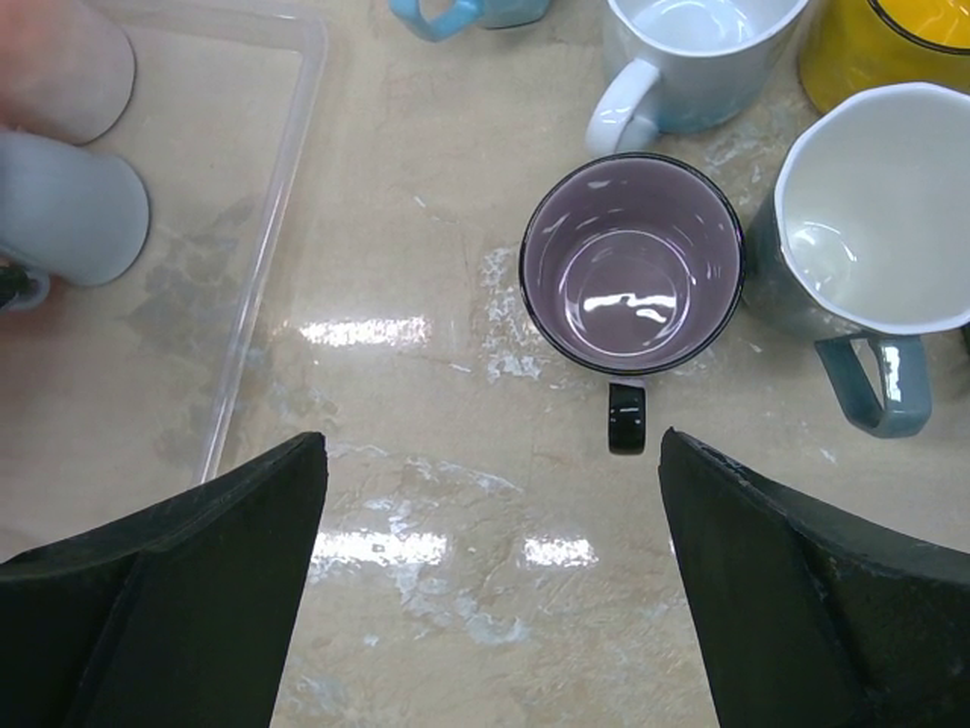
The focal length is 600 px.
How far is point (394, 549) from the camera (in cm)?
34.1
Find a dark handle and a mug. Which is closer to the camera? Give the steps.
Dark handle: pixel (628, 401), depth ≈ 24.5 cm
Mug: pixel (631, 258), depth ≈ 31.3 cm
Comparison: 24.5 < 31.3
Closer: dark handle
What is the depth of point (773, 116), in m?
0.31
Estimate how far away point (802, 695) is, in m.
0.08
